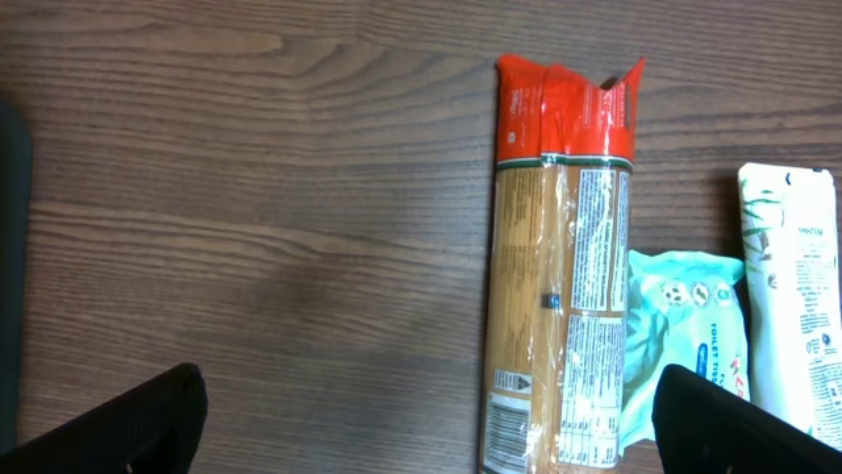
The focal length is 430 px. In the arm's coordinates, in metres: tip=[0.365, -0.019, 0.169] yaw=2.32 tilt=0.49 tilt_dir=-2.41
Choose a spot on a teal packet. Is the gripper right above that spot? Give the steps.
Teal packet: pixel (686, 329)
Going straight down, the gripper lands at: (419, 299)
Gap right in the picture ≈ 0.153 m
Gap up in the picture ≈ -0.012 m
Picture right, in the arm's axes = (cos(yaw), sin(yaw)) = (cos(2.32), sin(2.32)) = (-0.681, 0.732)
Picture up, in the arm's axes = (-sin(yaw), cos(yaw)) = (-0.732, -0.681)
Move = gap right * picture right + gap up * picture up = 0.153 * (-0.681, 0.732) + (-0.012) * (-0.732, -0.681) = (-0.095, 0.120) m
Goal = tip + move = (0.365, -0.019) + (-0.095, 0.120) = (0.270, 0.101) m
Length of the move = sqrt((-0.095)^2 + 0.120^2) = 0.153 m
Lined up (within 0.02 m)? 0.153 >= 0.02, so no
